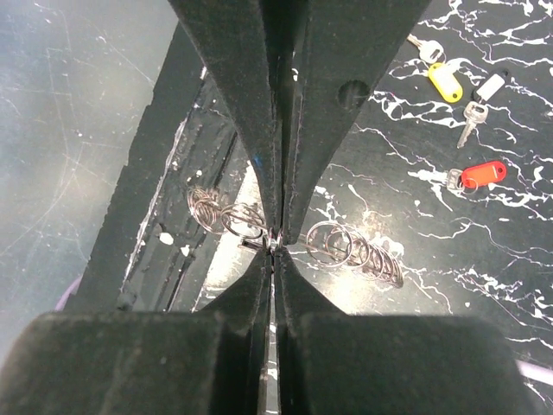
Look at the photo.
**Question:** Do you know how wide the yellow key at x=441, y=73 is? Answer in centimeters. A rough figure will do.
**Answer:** It measures about 2 centimeters.

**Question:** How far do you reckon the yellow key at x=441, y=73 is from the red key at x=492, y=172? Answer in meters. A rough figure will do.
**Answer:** roughly 0.12 meters

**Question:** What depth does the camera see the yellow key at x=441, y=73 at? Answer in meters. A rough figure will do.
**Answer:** 0.38 meters.

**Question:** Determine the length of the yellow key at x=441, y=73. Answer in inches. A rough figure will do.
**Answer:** It measures roughly 2 inches.

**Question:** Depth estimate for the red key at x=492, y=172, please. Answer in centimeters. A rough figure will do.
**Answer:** Around 37 centimeters.

